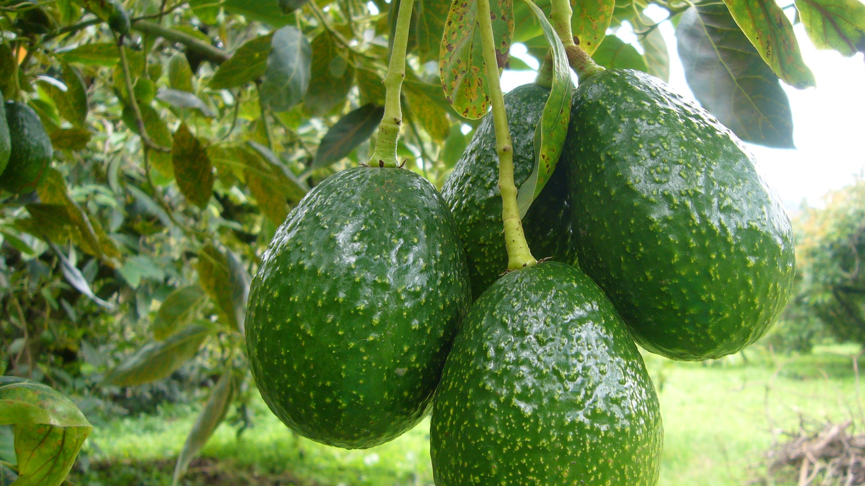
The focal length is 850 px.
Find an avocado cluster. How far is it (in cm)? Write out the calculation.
Position in the image: (525, 333)
Edges: (286, 420), (776, 197)
Size in the image = sqrt((776 - 286)^2 + (420 - 197)^2) = 538 px
True size: about 17.9 cm
Distance from the camera = focal length * true size / size in the image = 850 * 17.9 / 538 = 28.3 cm
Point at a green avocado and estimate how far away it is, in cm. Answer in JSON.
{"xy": [544, 425], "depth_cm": 25.9}
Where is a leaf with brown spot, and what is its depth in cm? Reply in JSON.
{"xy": [471, 45], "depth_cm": 34.8}
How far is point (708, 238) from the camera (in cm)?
28.3
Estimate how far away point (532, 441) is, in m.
0.258
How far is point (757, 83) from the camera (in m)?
0.367
